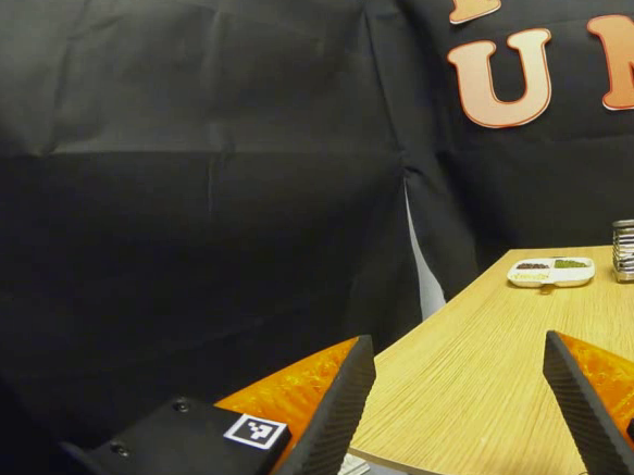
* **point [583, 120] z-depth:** 61.2 centimetres
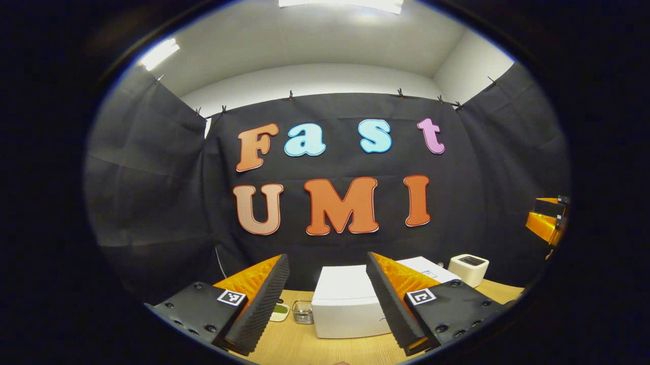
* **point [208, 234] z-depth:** 75.3 centimetres
